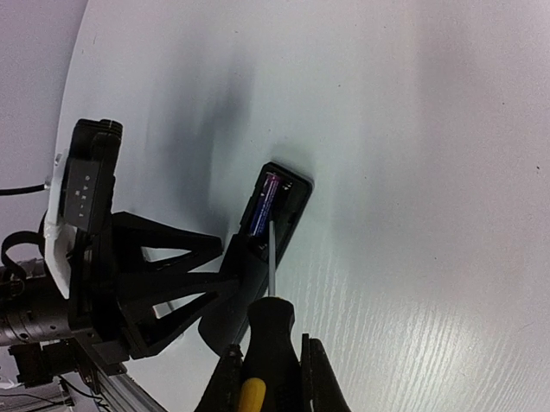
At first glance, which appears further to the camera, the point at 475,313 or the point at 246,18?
the point at 246,18

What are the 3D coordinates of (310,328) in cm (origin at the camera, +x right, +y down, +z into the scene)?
(2.3, 7.9, 18.0)

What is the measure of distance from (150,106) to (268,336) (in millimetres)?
275

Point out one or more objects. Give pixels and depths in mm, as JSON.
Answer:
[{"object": "screwdriver", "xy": [271, 322], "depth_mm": 94}]

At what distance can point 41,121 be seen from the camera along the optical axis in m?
0.490

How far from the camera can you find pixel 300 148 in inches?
7.24

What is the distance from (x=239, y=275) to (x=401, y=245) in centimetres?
10.7

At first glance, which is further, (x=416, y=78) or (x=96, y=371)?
(x=96, y=371)

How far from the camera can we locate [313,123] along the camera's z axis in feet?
0.585

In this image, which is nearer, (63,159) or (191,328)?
(63,159)

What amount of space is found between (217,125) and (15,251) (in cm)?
60.2

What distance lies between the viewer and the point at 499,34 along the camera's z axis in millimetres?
111

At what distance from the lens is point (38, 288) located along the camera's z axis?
137 millimetres

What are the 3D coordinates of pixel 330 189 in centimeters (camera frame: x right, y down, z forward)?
(3.3, -1.0, 17.3)

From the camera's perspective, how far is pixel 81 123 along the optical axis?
0.114 m

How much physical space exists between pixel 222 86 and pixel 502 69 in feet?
0.643

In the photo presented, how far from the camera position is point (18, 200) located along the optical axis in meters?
0.470

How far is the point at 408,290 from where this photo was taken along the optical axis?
14.7cm
